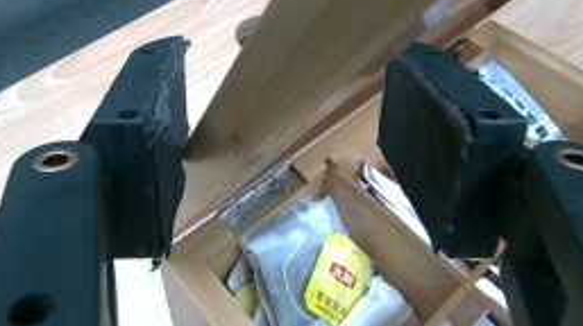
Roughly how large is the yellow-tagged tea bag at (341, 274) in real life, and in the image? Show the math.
True size ≈ 3.1 cm
Endpoints: (320, 318), (355, 247)
Size in pixels = √((355 - 320)² + (318 - 247)²) = 79 px
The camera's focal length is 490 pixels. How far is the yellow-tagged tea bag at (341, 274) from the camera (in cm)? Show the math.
Distance from the camera = focal length × true size / size in pixels = 490 × 3.1 / 79 = 19.2 cm
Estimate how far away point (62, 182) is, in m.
0.069
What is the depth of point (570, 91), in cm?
25.6
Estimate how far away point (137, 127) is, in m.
0.080
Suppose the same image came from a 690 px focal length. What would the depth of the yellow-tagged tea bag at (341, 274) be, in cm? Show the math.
Distance from the camera = focal length × true size / size in pixels = 690 × 3.1 / 79 = 27.1 cm
